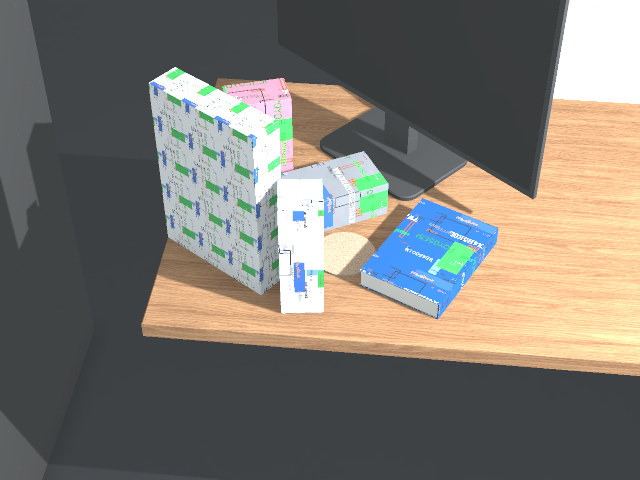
Operator: Depth ordering question: the point at (288, 133) in front of the box at (301, 245) relative to the camera? True or false?
Robot: False.
Operator: What's the camera depth reading for the coaster at (346, 253)?
Robot: 5.7 ft.
Operator: Could you check if the point at (454, 142) is closer to the camera than 9 ft? True or false?
Robot: True.
Operator: Looking at this photo, what's the depth of the point at (458, 114)?
Robot: 5.7 ft.
